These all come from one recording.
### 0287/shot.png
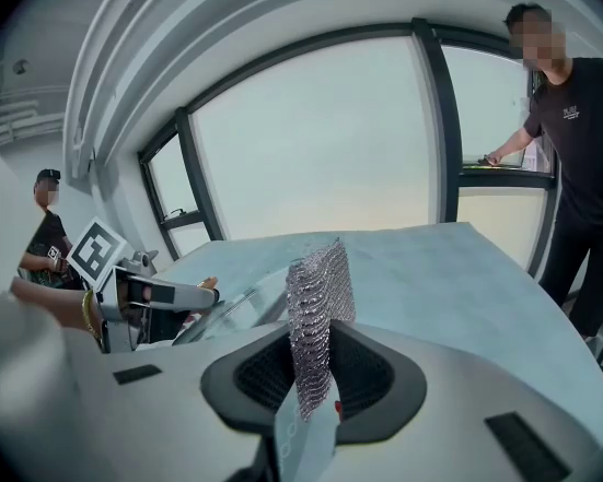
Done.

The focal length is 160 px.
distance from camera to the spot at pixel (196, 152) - 1.161 m.
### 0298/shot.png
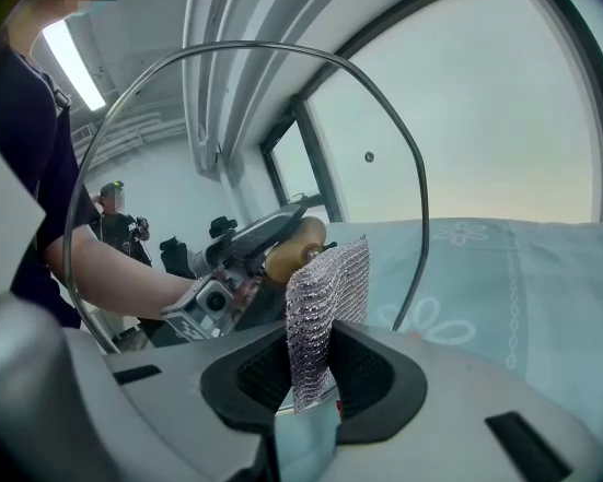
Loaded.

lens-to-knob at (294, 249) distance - 0.138 m.
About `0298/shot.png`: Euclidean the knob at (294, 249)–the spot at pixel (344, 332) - 0.078 m.
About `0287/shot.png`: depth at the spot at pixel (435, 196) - 0.755 m.
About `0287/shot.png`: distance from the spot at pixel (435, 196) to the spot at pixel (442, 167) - 0.177 m.
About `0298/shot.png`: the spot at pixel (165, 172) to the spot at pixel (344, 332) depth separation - 2.259 m.
